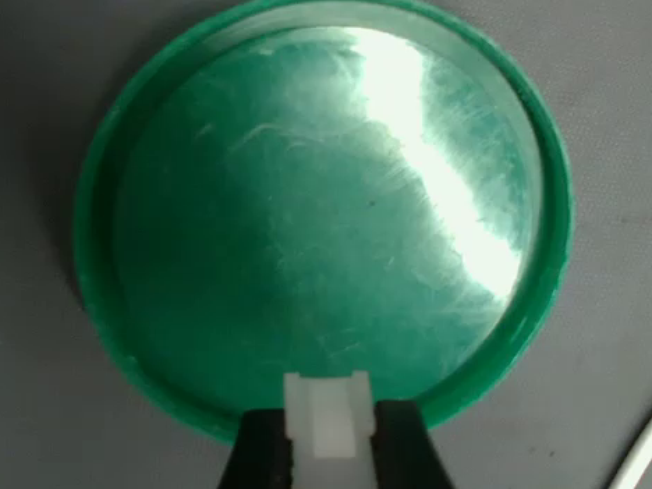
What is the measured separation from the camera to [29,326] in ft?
0.376

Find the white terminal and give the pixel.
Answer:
(328, 443)

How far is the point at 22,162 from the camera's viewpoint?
123mm

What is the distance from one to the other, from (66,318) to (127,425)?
4.9 centimetres

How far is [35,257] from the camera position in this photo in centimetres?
11.9

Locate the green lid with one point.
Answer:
(319,218)

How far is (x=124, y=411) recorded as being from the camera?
0.383 ft

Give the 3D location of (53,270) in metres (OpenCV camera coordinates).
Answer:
(-0.109, 0.010, 0.119)

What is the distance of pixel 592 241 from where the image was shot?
5.76 inches

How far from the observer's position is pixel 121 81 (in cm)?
13.2

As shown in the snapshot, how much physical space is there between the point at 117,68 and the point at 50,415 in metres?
0.163

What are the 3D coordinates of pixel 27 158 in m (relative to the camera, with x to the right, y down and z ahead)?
(-0.142, -0.043, 0.123)

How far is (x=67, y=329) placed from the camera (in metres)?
0.117

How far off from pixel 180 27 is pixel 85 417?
17.6cm

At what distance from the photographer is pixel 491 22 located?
0.510 feet
